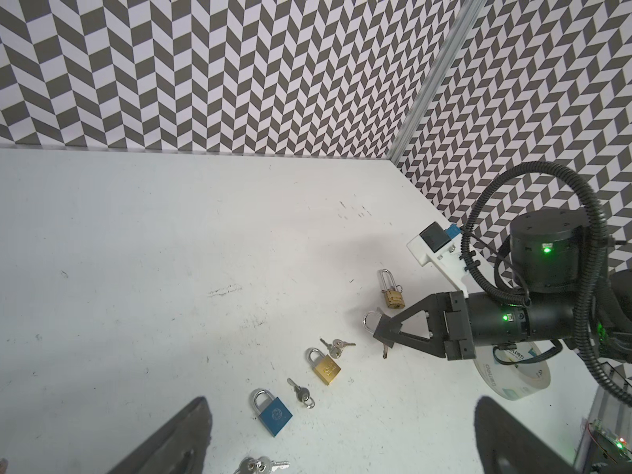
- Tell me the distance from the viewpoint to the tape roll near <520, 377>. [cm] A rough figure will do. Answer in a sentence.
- Relative to the camera, the tape roll near <520, 377> sits at a depth of 34 cm.
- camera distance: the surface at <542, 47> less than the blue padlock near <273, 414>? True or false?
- False
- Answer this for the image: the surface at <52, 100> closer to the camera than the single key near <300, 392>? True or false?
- False
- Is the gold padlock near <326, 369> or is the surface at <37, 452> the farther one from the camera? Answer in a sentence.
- Between the gold padlock near <326, 369> and the surface at <37, 452>, the object deeper in the scene is the gold padlock near <326, 369>.
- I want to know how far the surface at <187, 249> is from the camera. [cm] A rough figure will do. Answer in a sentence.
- The surface at <187, 249> lies at roughly 37 cm from the camera.
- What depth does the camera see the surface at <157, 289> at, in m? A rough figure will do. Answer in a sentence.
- The range from the camera to the surface at <157, 289> is 0.32 m.
